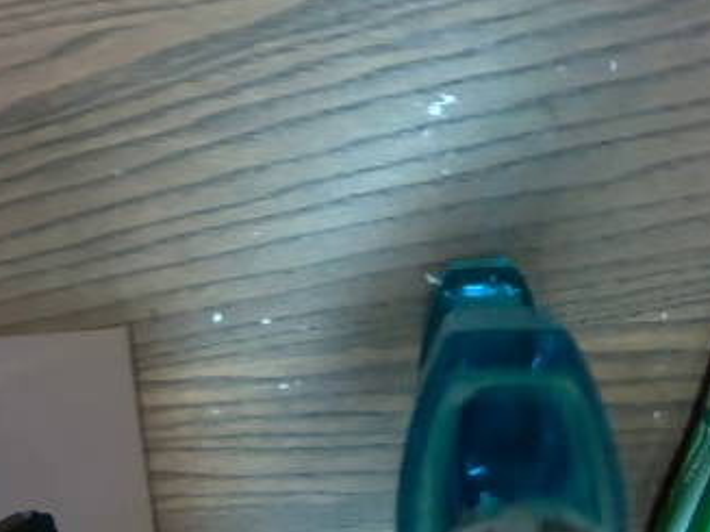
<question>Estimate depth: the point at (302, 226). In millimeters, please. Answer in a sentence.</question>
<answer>In camera coordinates, the point at (302, 226) has a depth of 243 millimeters.</answer>
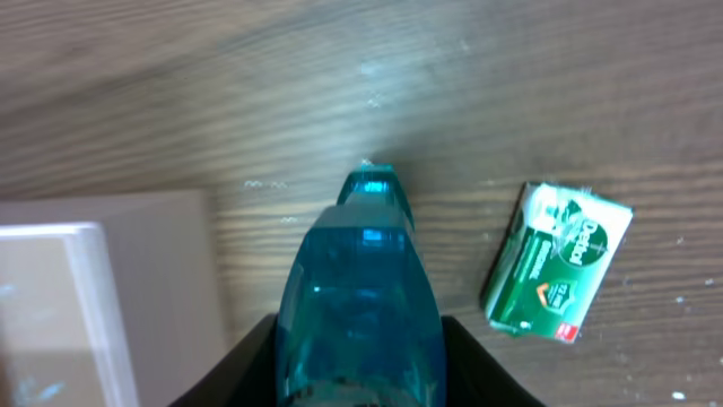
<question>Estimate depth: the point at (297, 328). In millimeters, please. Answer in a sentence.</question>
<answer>In camera coordinates, the point at (297, 328) has a depth of 74 millimeters.</answer>
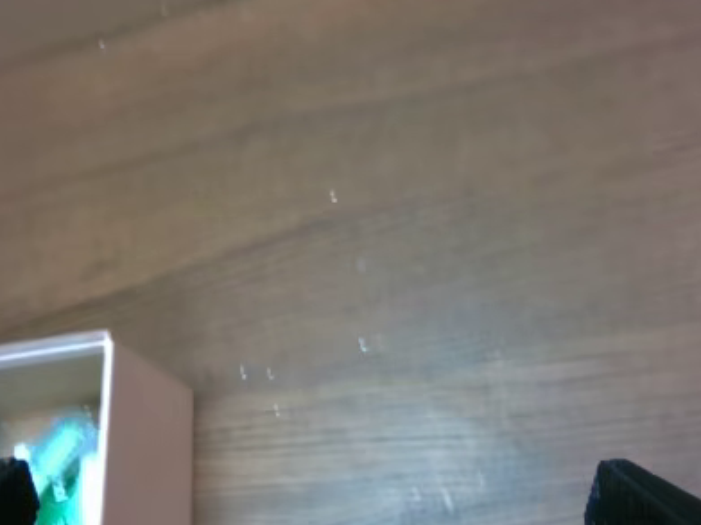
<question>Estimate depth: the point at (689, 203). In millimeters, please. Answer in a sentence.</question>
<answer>In camera coordinates, the point at (689, 203) has a depth of 364 millimeters.</answer>
